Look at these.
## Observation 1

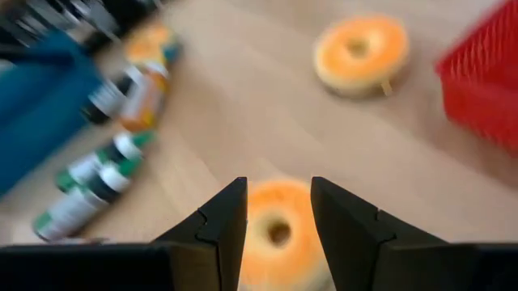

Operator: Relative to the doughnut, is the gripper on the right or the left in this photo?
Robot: left
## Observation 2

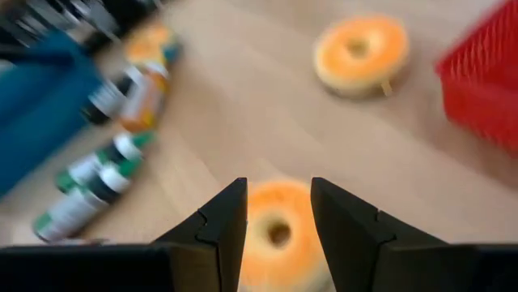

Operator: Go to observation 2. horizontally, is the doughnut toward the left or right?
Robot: right
